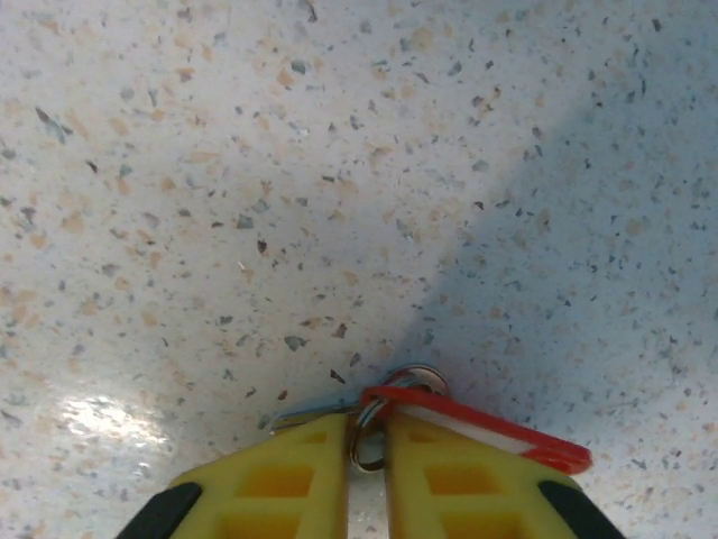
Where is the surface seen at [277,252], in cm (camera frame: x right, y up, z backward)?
(-1.7, 0.4, -8.9)

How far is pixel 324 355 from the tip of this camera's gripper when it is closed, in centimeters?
2.0

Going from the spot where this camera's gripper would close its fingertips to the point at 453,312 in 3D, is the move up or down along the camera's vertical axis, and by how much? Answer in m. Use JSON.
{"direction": "up", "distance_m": 0.026}

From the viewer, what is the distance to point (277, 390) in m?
0.093

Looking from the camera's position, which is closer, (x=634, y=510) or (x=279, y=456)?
(x=279, y=456)

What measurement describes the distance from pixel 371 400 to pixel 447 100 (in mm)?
65

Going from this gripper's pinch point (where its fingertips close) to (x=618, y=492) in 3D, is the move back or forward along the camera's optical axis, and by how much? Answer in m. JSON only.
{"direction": "forward", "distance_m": 0.022}

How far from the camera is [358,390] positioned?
0.317 feet

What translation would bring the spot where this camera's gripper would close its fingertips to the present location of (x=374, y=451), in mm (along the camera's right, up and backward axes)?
(2, -5, -5)

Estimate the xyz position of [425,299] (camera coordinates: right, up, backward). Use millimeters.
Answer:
(14, -6, -97)

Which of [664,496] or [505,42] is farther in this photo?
[664,496]

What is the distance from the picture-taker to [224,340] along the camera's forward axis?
89mm

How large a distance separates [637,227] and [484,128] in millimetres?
46

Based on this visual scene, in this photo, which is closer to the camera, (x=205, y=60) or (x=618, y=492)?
(x=205, y=60)

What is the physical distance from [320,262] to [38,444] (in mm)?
66

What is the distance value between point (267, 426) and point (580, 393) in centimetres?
7.6

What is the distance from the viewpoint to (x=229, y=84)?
83 mm

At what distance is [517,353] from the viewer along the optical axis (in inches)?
4.06

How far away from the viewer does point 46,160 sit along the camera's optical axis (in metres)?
0.079

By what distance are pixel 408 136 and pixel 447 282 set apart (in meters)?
0.032

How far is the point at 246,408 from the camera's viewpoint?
0.302 ft

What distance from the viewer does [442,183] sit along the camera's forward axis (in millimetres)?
94

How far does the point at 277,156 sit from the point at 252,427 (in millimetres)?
56

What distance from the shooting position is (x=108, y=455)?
8.8cm

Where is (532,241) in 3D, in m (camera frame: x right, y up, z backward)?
(0.039, 0.007, -0.100)
